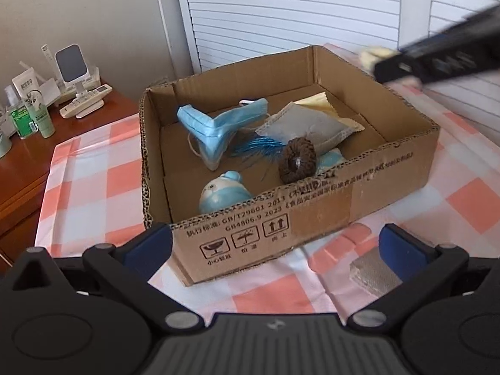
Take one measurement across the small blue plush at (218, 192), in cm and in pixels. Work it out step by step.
Physical size: about 3.7 cm
Endpoints: (200, 199), (243, 184)
Apparent size = sqrt((243 - 200)^2 + (199 - 184)^2) = 46 px
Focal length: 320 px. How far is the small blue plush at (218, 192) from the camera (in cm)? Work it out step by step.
Depth = focal length * physical size / apparent size = 320 * 3.7 / 46 = 25.7 cm
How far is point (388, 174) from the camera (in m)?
0.25
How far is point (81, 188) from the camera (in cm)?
34.6
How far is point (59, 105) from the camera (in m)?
0.67
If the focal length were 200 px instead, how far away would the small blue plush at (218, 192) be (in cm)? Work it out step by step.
Depth = focal length * physical size / apparent size = 200 * 3.7 / 46 = 16.1 cm
